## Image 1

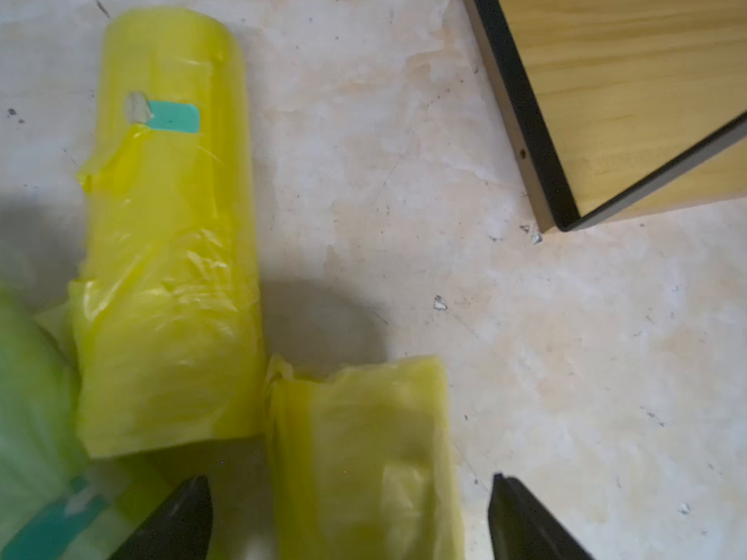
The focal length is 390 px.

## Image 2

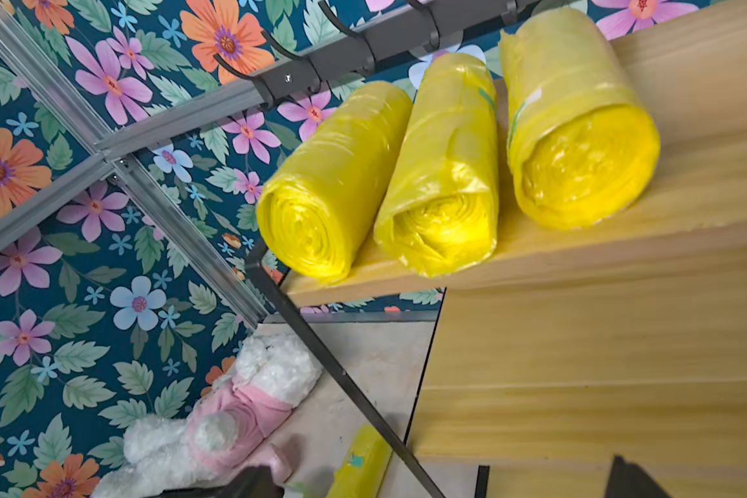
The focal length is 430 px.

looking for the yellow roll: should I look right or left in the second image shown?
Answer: Right
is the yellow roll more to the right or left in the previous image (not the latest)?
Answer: Left
